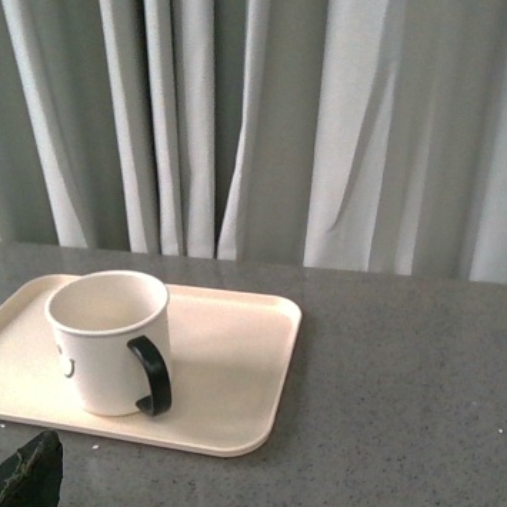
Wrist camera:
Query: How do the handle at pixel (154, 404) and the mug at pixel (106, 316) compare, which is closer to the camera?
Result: the handle
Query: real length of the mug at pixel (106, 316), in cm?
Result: 12 cm
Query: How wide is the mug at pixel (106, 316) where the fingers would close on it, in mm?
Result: 83 mm
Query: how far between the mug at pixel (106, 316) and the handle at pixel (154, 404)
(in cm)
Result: 11 cm
